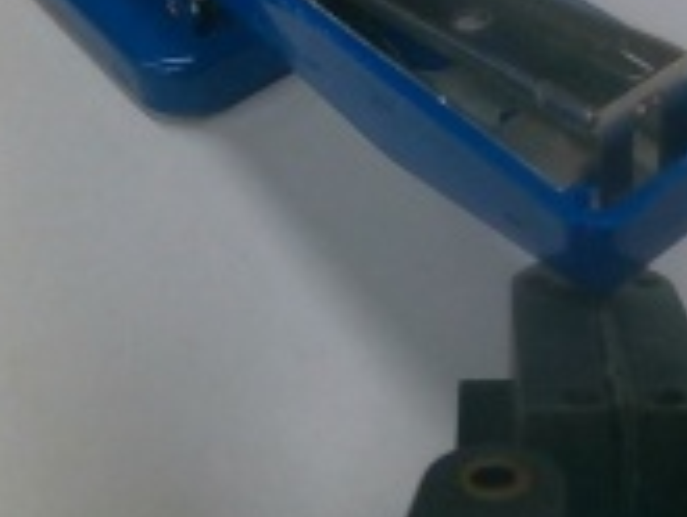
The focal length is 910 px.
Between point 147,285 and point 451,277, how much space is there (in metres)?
0.045

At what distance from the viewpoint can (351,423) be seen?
12.6 centimetres

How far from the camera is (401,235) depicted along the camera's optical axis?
0.141m

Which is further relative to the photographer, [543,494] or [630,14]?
[630,14]

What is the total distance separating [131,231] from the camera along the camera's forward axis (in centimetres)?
14.8

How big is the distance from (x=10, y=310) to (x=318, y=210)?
4.7 centimetres

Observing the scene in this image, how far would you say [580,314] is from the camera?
0.087 metres

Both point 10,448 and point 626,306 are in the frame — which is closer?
point 626,306

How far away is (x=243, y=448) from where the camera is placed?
0.413 feet

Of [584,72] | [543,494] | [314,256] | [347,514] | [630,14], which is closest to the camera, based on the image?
[543,494]

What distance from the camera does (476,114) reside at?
0.093 m

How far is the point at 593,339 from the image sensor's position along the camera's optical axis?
83 mm

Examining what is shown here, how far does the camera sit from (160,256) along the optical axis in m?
0.145

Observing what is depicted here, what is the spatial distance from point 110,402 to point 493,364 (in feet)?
0.176

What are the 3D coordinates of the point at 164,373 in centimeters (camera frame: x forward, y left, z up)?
(13.4, 2.4, -1.6)

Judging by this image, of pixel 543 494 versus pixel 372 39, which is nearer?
pixel 543 494

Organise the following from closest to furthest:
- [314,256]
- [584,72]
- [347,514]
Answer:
[584,72] → [347,514] → [314,256]

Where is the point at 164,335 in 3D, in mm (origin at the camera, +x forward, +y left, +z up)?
(137, 25, -11)

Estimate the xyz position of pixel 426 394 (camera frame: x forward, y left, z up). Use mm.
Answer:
(127, -12, -19)

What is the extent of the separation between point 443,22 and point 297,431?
59 millimetres

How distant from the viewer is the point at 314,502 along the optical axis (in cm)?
12.0

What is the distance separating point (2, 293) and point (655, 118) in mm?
102
